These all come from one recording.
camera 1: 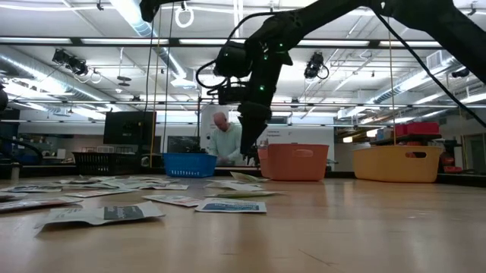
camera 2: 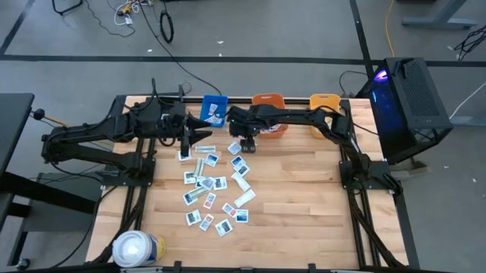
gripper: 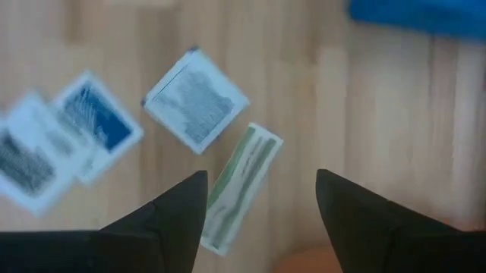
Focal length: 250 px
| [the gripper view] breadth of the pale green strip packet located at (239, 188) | 2.8 centimeters |
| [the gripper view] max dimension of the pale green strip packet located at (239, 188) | 8.9 centimeters |
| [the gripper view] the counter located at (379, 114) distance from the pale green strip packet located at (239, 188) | 11.6 centimeters |
